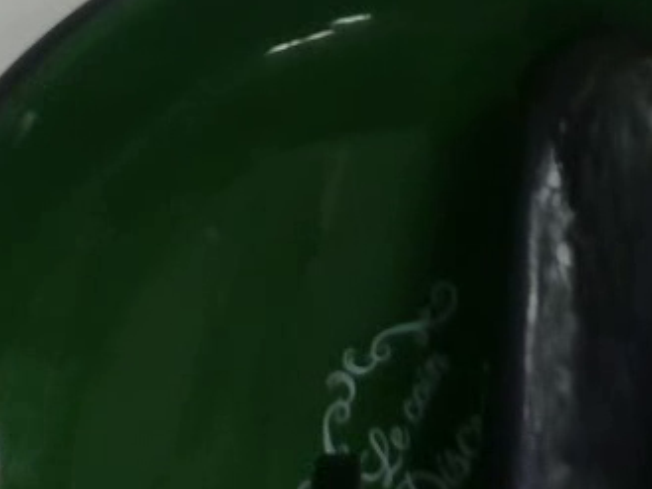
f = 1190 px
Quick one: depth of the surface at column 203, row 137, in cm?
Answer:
I'd estimate 24.7 cm.
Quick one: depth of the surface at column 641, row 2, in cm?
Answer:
I'd estimate 22.9 cm.
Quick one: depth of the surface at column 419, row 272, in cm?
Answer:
I'd estimate 24.4 cm.
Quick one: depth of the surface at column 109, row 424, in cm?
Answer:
I'd estimate 24.3 cm.
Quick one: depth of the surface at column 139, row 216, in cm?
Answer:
I'd estimate 24.7 cm.
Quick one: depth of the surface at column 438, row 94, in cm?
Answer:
I'd estimate 24.6 cm.
